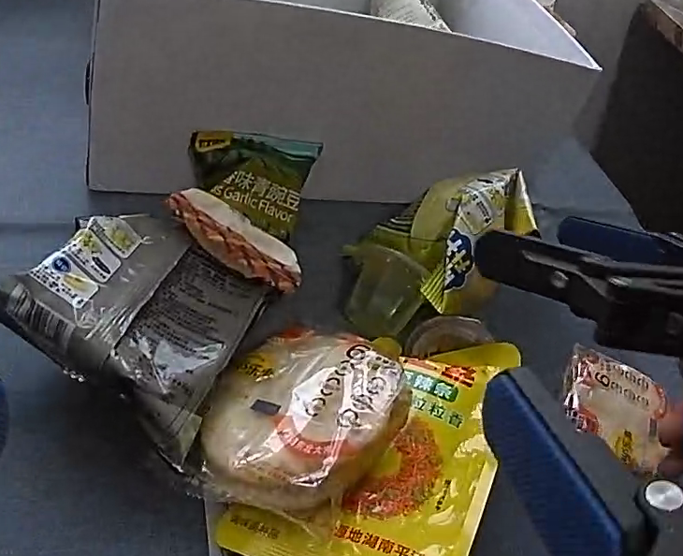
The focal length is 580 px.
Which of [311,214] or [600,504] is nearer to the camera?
[600,504]

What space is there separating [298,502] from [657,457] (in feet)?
0.67

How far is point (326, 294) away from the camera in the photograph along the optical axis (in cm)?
29.1

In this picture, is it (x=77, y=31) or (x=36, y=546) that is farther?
(x=77, y=31)

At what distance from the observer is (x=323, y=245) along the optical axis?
1.027 ft

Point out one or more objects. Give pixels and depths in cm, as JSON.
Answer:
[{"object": "yellow pouch", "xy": [384, 523], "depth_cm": 18.7}, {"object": "grey bag", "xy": [140, 317], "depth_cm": 20.6}, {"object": "round bread pack", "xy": [309, 420], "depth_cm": 19.9}, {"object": "green garlic pea bag", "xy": [257, 182], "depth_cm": 27.7}, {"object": "white box", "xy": [318, 102], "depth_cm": 27.4}]

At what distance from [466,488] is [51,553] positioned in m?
0.15

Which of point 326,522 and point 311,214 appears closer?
point 326,522

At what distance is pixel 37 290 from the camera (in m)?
0.18

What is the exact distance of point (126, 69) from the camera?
0.748 feet

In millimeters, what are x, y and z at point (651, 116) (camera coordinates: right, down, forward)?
(550, -257, 868)

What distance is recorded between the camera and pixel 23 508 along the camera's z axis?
17.7cm

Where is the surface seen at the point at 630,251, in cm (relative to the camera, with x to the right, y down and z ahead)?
(14.4, -0.9, 25.9)

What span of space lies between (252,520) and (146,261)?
0.368 feet

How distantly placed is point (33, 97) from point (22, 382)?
0.20 m

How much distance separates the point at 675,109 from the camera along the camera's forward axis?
0.88 metres

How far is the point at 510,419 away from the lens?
0.342ft

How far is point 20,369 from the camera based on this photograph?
0.21 m
